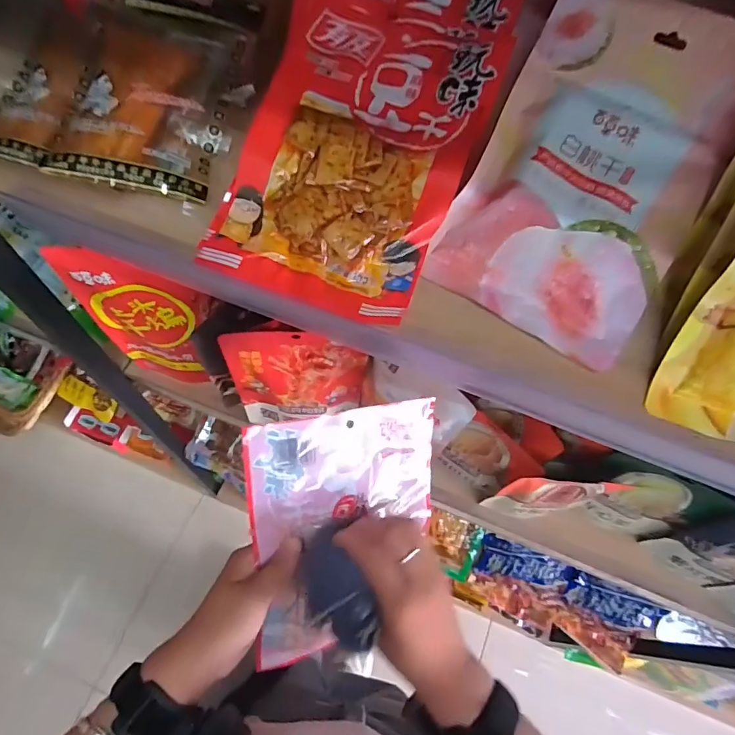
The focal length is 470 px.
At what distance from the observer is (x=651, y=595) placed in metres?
0.631

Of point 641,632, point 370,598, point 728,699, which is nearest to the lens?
point 370,598

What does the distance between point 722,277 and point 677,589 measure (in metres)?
0.480

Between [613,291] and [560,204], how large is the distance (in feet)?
0.246

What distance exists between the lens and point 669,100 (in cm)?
36.2

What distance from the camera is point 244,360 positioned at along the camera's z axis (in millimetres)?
519

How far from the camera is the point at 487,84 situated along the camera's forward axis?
0.370m

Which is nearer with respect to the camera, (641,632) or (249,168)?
(249,168)

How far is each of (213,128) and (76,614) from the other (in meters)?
1.379

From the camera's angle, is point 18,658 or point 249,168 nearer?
point 249,168

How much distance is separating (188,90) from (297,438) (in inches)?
11.90

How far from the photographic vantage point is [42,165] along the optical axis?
365 mm

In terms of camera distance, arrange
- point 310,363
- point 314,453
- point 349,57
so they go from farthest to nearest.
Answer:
point 310,363 → point 349,57 → point 314,453

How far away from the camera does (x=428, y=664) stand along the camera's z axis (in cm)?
30.3

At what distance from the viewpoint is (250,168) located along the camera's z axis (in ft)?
1.232

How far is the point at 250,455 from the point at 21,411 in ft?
2.882

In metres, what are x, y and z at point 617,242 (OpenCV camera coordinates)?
(0.180, -0.089, 0.355)

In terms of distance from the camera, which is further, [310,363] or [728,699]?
[728,699]

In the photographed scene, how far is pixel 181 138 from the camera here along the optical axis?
38.8cm

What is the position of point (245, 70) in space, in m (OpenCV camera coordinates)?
(-0.106, -0.254, 0.427)

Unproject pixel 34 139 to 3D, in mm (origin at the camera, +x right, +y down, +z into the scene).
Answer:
(-257, -174, 371)

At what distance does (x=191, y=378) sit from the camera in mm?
669

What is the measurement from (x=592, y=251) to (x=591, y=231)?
0.015m
